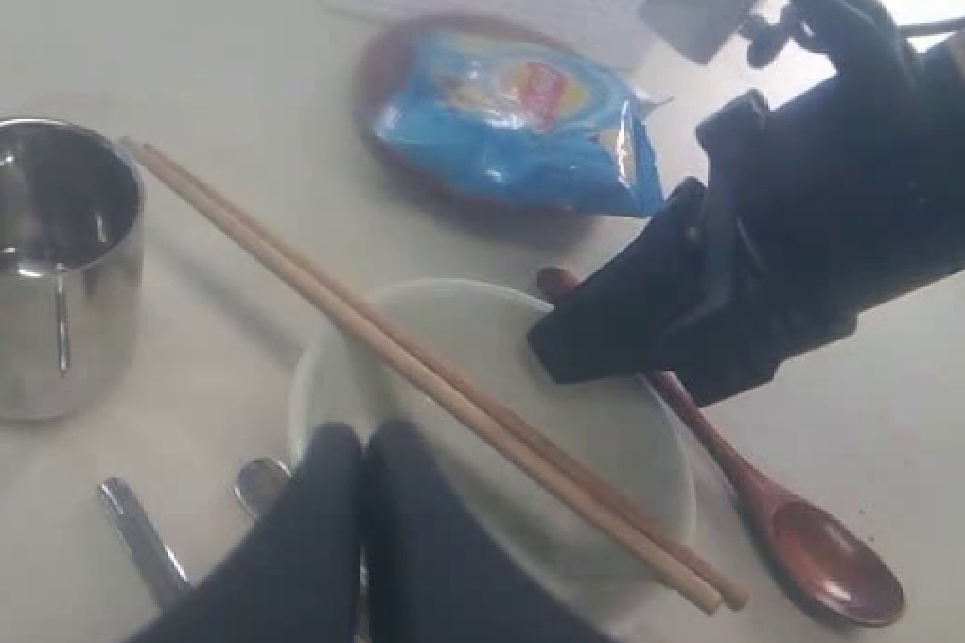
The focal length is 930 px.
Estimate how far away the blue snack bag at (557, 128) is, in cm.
43.2
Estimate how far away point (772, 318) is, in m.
0.294
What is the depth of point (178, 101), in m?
0.483
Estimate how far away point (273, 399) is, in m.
0.368
